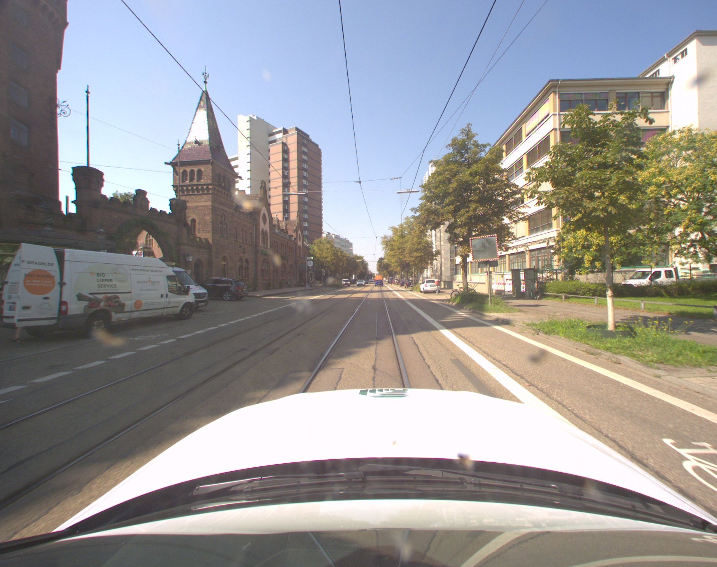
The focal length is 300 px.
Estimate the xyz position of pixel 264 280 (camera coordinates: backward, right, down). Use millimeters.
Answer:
(-38618, -11616, -441)

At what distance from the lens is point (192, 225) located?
28.1 metres

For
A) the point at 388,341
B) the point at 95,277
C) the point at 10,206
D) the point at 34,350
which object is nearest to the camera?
the point at 388,341

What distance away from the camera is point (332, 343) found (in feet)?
23.9

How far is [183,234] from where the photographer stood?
24238 mm

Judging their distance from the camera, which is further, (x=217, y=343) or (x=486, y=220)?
(x=486, y=220)

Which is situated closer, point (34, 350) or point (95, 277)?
point (34, 350)

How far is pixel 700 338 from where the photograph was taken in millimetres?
6153

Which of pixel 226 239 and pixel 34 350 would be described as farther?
pixel 226 239

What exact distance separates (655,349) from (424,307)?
33.3 feet

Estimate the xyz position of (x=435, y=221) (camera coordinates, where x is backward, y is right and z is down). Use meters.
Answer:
(-16.79, 4.48, -3.49)

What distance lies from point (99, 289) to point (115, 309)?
786mm

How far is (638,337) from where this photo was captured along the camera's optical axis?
19.7ft

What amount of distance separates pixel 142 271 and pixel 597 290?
2109 cm

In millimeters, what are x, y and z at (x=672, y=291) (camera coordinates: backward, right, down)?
(-15396, 17453, 456)

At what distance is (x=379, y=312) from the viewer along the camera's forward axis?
13.6 meters

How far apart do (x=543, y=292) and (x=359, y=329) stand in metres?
13.5

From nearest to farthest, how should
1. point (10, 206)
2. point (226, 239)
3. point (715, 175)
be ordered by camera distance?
point (715, 175) → point (10, 206) → point (226, 239)

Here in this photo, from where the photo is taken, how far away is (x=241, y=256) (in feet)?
108

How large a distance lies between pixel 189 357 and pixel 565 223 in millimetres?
9166

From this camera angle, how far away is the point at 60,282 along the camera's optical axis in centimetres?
874

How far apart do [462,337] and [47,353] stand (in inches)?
397

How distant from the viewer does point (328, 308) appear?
1628 centimetres
